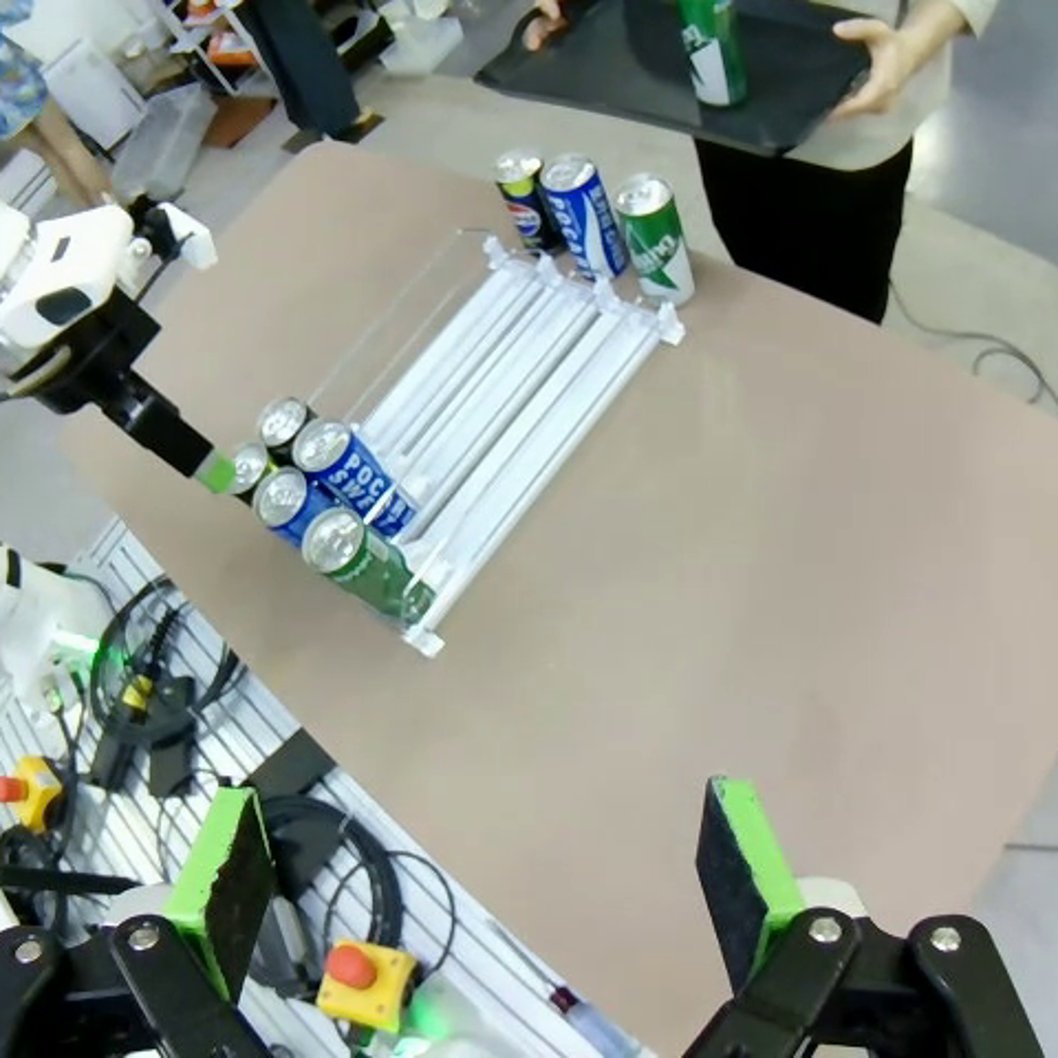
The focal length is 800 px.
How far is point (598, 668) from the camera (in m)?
0.627
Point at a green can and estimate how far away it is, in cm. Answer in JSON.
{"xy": [340, 549], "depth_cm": 58.2}
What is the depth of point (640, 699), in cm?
60.7
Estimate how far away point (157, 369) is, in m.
1.001
